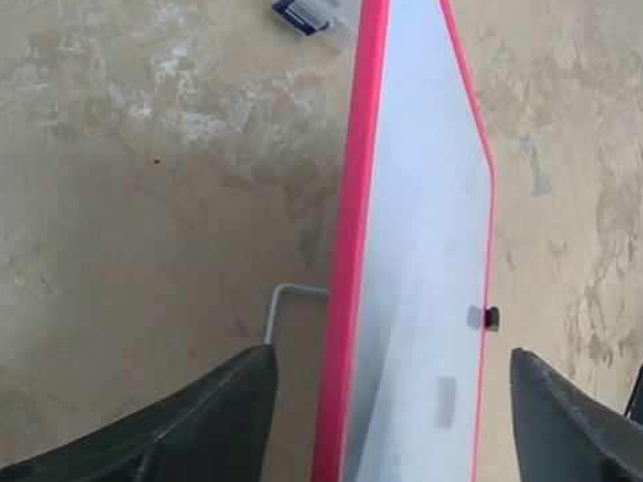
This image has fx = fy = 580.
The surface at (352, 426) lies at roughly 0.133 metres from the camera.
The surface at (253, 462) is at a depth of 0.131 metres.
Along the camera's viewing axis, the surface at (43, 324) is 0.268 metres out.
